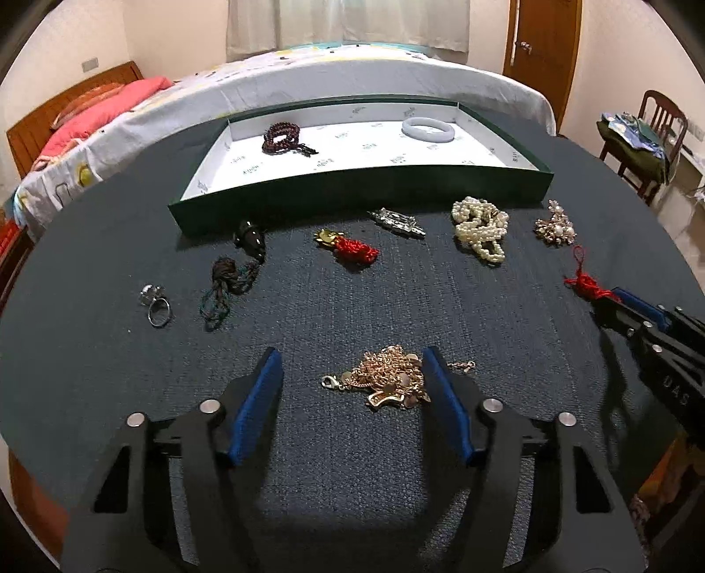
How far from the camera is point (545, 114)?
0.488 m

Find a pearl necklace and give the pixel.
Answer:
(480, 229)

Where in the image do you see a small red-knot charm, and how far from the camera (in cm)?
(348,248), 16.1 cm

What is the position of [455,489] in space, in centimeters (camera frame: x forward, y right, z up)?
(8.7, 4.5, -8.9)

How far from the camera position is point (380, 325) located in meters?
0.140

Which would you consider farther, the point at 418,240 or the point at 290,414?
the point at 418,240

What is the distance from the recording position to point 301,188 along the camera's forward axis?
0.175 metres

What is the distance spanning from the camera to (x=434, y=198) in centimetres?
19.8

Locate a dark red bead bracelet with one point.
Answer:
(284, 138)

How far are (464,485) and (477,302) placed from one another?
10.1cm

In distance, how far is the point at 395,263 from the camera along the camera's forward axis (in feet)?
0.546

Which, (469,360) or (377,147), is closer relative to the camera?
(469,360)

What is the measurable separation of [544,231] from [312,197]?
18.4 cm

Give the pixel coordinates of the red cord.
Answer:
[588, 282]

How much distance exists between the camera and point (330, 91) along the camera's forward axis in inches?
18.80

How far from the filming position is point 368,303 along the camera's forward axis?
5.88 inches

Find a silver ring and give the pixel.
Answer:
(158,303)

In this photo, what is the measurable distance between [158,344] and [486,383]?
18.6 cm

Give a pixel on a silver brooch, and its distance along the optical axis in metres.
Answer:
(397, 223), 0.182 metres

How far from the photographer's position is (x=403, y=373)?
0.116 metres

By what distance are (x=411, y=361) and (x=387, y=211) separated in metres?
0.110

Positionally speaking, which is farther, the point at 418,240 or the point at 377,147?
the point at 377,147

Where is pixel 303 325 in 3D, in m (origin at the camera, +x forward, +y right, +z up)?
(0.142, -0.026, -0.021)
